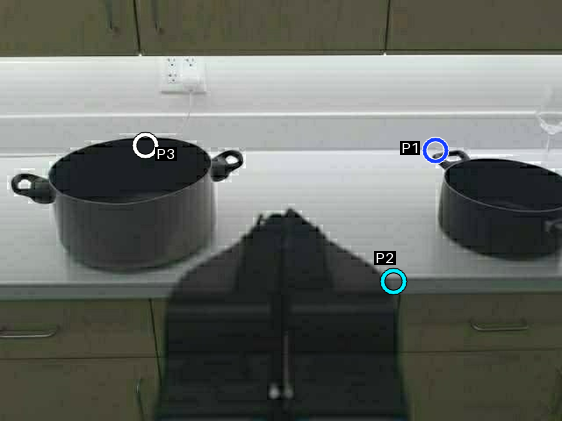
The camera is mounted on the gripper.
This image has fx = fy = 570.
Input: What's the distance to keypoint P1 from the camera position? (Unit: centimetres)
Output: Its depth is about 128.1 centimetres.
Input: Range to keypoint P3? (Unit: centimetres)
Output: Maybe 97.6 centimetres.
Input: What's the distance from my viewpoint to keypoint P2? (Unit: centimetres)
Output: 85.5 centimetres, roughly.
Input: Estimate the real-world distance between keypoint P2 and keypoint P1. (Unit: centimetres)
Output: Close to 51.2 centimetres.
